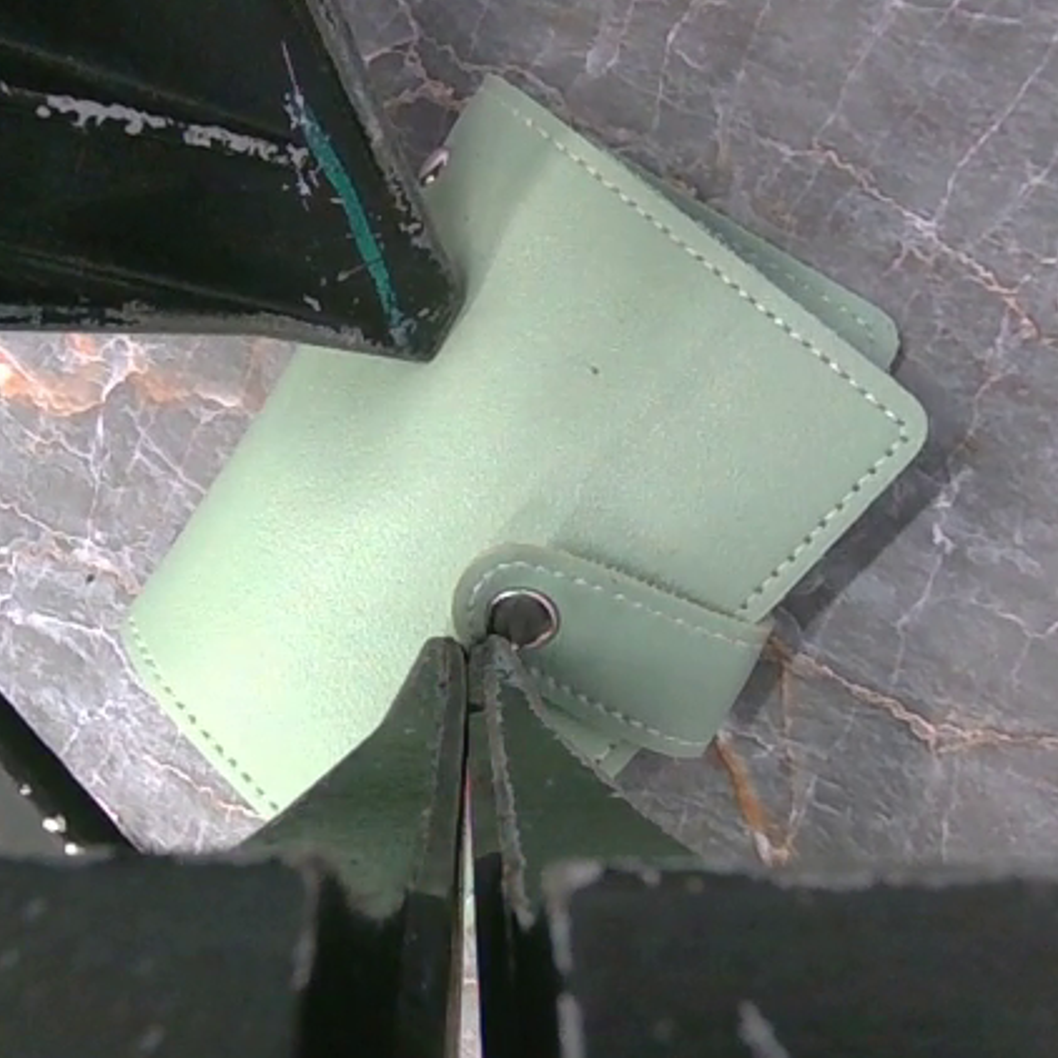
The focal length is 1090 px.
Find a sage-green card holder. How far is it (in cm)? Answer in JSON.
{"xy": [653, 432], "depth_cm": 14.4}
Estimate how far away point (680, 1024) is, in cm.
3.1
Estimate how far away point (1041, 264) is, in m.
0.15
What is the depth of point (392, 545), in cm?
15.7
